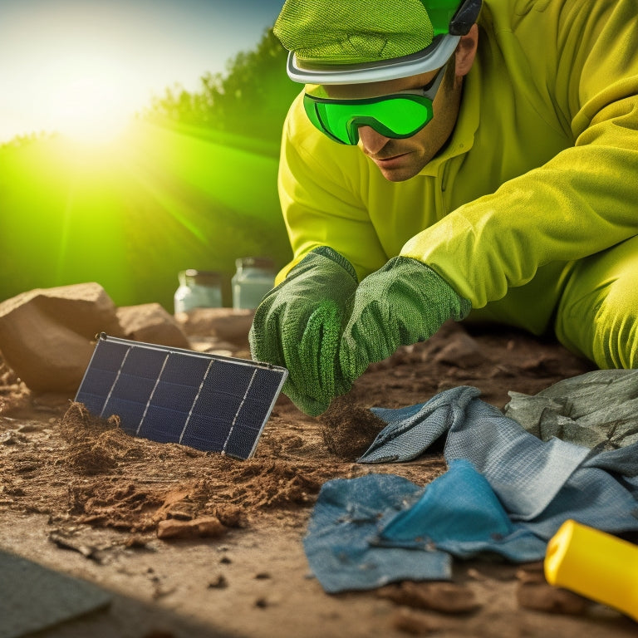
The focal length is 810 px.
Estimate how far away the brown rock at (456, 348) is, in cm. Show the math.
Endpoints: (433, 359), (486, 359)
Physical span ~ 9.5 cm
Span in the image = 486 - 433 = 53 px
Distance from the camera = focal length * physical span / span in the image = 810 * 9.5 / 53 = 145.2 cm
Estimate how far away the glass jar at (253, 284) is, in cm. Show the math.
Endpoints: (253, 257), (253, 310)
Physical span ~ 33.0 cm
Span in the image = 310 - 257 = 53 px
Distance from the camera = focal length * physical span / span in the image = 810 * 33.0 / 53 = 504.3 cm
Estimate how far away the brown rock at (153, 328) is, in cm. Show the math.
Endpoints: (117, 309), (190, 347)
Physical span ~ 14.4 cm
Span in the image = sqrt((190 - 117)**2 + (347 - 309)**2) = 82 px
Distance from the camera = focal length * physical span / span in the image = 810 * 14.4 / 82 = 142.2 cm
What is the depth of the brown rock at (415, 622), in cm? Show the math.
Endpoints: (393, 617), (439, 630)
Physical span ~ 2.8 cm
Span in the image = sqrt((439 - 393)**2 + (630 - 617)**2) = 48 px
Distance from the camera = focal length * physical span / span in the image = 810 * 2.8 / 48 = 47.2 cm
